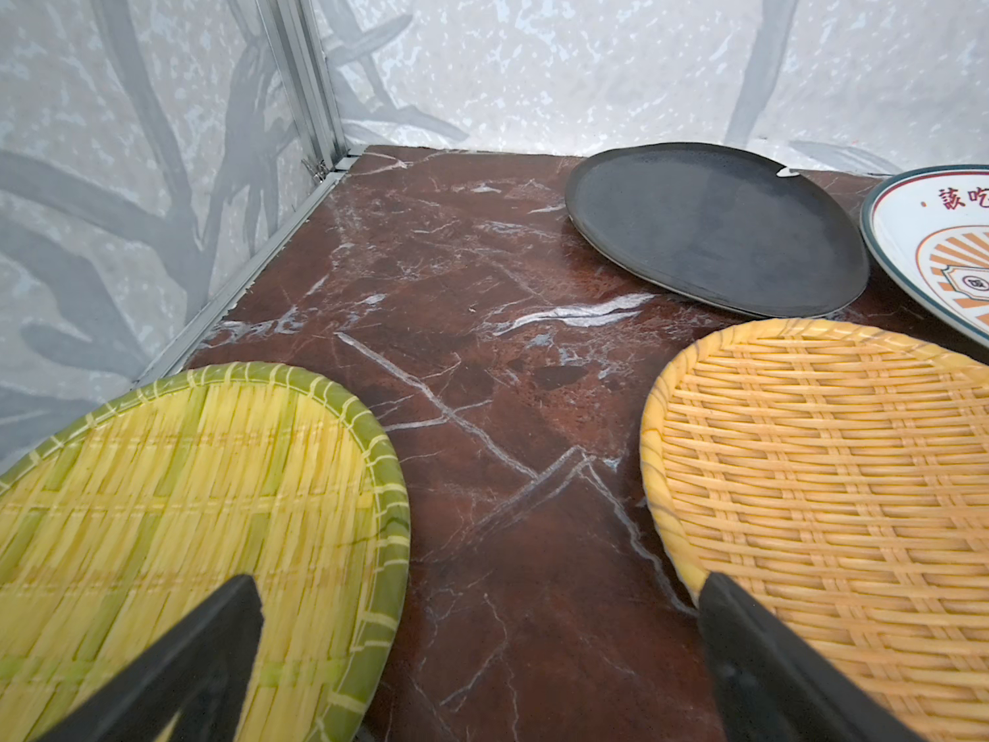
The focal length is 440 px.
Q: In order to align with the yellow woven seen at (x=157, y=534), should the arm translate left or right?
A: left
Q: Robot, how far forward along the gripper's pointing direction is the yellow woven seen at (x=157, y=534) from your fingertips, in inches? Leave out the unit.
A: 2.5
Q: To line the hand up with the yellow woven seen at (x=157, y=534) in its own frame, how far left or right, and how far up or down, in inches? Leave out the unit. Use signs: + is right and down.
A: [-4.8, 1.9]
